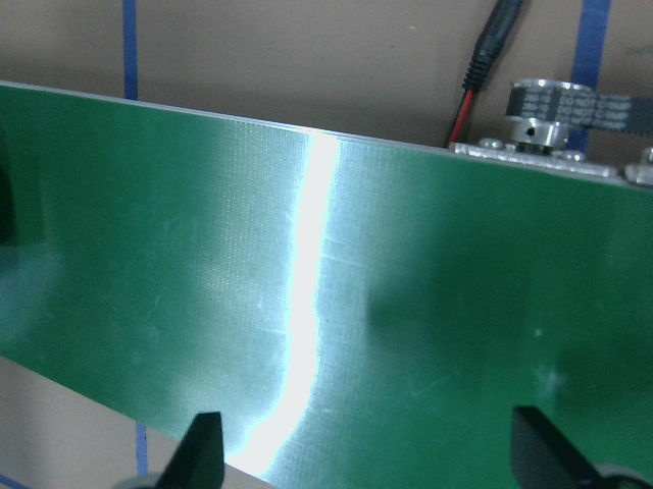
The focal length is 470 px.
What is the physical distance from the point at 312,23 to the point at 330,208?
4.44 inches

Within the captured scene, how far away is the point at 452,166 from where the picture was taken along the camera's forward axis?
0.151 meters

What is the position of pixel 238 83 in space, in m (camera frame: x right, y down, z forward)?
(-0.051, -0.085, 0.253)

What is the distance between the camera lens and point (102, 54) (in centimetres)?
28.6

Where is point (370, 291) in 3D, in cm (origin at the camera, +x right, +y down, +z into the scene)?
(1.4, 1.8, 17.0)

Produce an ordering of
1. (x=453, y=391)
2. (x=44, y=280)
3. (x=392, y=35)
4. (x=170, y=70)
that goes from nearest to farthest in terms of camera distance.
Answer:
(x=453, y=391), (x=392, y=35), (x=44, y=280), (x=170, y=70)

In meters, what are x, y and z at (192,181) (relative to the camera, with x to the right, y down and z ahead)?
(-0.058, -0.025, 0.194)

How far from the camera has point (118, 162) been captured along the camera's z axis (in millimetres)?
209

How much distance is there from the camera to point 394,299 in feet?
0.548

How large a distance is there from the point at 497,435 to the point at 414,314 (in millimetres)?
49

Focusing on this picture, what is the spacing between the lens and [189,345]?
0.210 m

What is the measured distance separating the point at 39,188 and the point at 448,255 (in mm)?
200

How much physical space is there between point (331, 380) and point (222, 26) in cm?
19.1

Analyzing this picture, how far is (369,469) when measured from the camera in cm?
18.2

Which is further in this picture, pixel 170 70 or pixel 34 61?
pixel 34 61

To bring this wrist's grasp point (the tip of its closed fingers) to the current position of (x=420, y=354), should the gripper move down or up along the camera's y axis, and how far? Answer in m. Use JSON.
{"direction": "up", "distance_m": 0.020}

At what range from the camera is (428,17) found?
210 mm

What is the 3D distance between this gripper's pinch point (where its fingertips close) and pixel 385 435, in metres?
0.024

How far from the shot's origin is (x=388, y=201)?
162 mm

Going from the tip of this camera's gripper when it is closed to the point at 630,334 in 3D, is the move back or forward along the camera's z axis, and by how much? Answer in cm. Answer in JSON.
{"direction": "back", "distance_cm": 2.1}

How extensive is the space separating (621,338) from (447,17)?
14.9 centimetres

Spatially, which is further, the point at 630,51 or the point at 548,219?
the point at 630,51

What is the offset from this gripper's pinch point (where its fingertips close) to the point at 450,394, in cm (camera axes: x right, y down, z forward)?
(3.0, -0.6, 0.5)

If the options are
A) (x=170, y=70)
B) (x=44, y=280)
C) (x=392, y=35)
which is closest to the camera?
(x=392, y=35)

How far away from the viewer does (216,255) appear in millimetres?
196

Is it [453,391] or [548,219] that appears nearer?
[548,219]

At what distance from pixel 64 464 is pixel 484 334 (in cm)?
38.3
